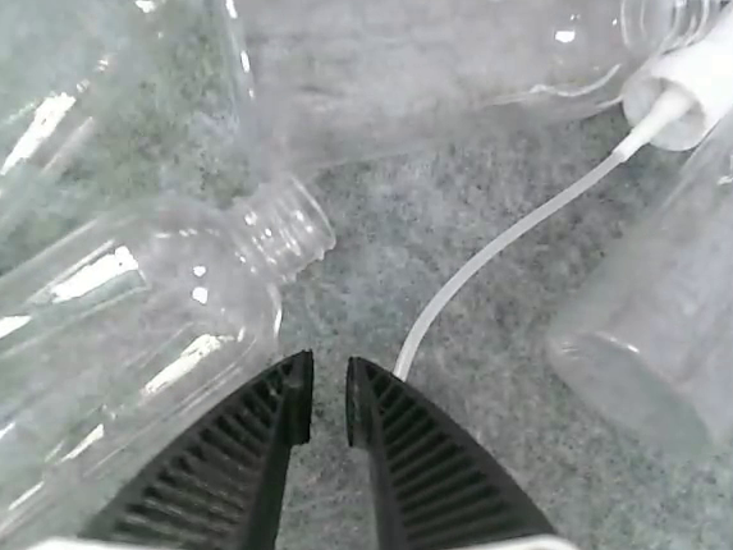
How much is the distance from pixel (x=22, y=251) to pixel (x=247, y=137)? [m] Straight line: 0.056m.
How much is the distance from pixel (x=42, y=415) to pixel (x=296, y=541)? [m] Straight line: 0.063m.
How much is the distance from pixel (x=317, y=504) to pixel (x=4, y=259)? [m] Straight line: 0.090m.
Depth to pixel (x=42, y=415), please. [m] Depth: 0.127m.
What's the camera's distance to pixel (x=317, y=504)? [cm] About 13.6cm from the camera.
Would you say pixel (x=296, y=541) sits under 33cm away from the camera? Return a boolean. True
